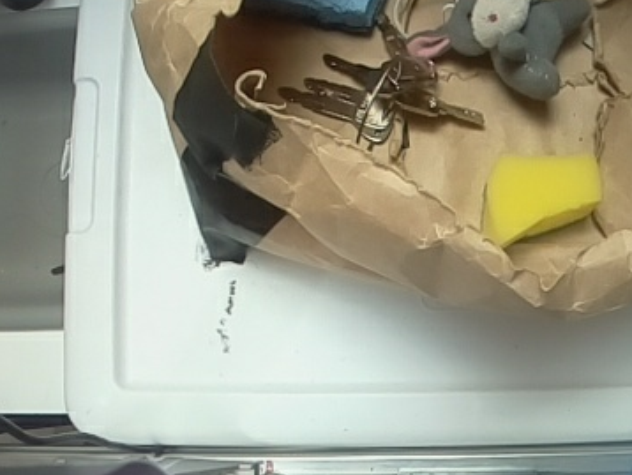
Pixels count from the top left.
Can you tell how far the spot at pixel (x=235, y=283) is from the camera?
~30.0 cm

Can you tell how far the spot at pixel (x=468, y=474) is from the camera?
~26.4 cm

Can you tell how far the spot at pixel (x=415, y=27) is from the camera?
~30.8 cm

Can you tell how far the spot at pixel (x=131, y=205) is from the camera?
~31.5 cm

